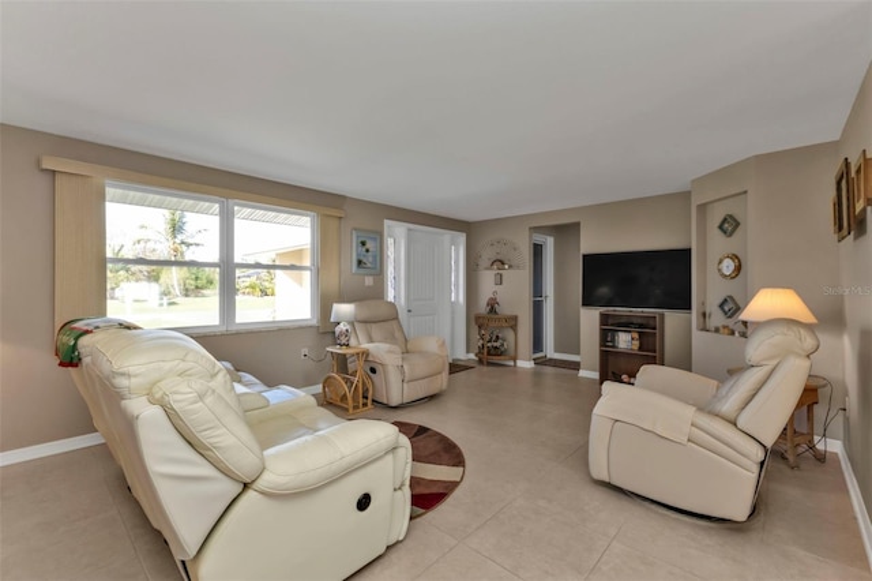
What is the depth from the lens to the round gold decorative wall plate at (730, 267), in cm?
363.1
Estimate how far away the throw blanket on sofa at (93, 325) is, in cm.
164.0
